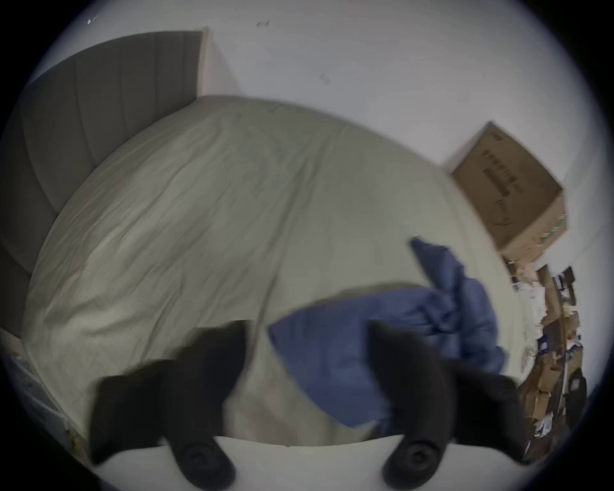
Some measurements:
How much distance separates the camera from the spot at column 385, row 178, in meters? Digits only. 0.44
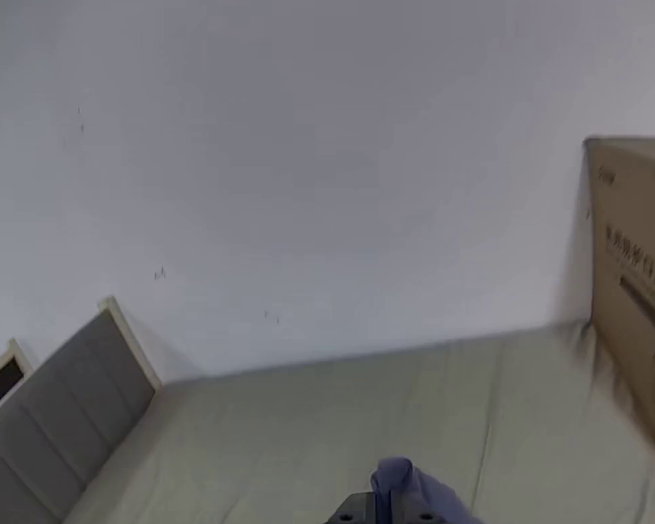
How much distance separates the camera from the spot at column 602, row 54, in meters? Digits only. 0.67
